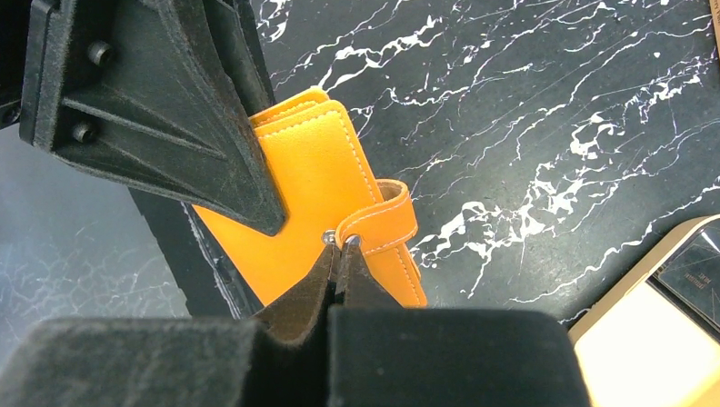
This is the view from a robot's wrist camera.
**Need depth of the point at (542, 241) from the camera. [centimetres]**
35.7

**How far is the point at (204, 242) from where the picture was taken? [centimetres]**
45.7

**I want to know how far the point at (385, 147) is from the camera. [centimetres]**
40.6

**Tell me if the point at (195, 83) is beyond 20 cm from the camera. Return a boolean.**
False

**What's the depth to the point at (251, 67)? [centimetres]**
13.9

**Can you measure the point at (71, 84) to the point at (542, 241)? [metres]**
0.355

